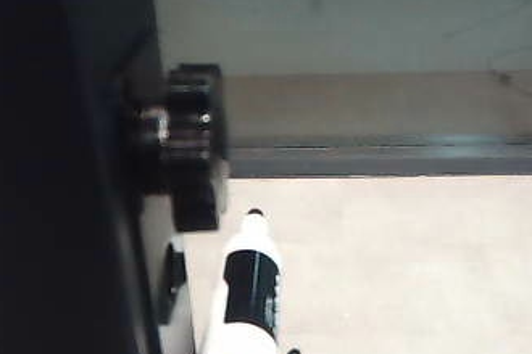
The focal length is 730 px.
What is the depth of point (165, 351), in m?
0.108
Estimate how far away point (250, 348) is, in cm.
13.1
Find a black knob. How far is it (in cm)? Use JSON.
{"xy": [182, 131], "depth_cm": 9.2}
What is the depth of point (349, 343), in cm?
133.2
